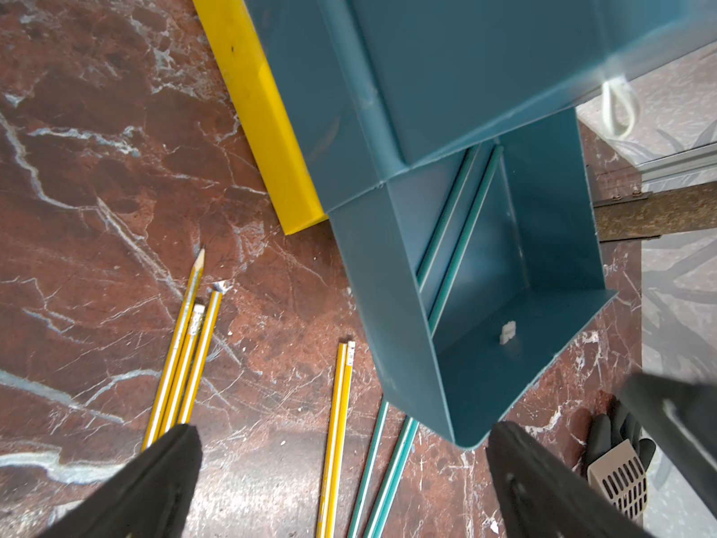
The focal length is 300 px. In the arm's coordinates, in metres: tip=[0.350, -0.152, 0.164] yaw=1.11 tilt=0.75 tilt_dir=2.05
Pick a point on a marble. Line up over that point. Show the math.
Marble: pixel (86, 169)
Spot straight below the gripper: (244, 361)
Gap right in the picture ≈ -0.102 m
Gap up in the picture ≈ 0.120 m
Picture right, in the arm's axes = (cos(yaw), sin(yaw)) = (cos(1.11), sin(1.11)) = (0.445, 0.896)
Picture up, in the arm's axes = (-sin(yaw), cos(yaw)) = (-0.896, 0.445)
Move = gap right * picture right + gap up * picture up = -0.102 * (0.445, 0.896) + 0.120 * (-0.896, 0.445) = (-0.153, -0.038) m
Target = tip + move = (0.350, -0.152) + (-0.153, -0.038) = (0.197, -0.190) m
Distance to move = sqrt((-0.153)^2 + (-0.038)^2) = 0.158 m
Already lined up (within 0.02 m)? 0.158 >= 0.02, so no
